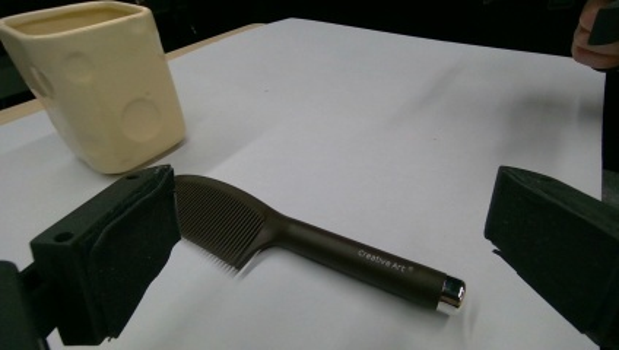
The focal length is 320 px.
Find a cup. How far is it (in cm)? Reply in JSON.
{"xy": [85, 48], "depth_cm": 19.5}
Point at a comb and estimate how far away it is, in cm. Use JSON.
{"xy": [231, 223], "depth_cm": 20.4}
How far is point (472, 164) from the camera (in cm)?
26.0
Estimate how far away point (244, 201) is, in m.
0.22
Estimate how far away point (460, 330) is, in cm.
15.8
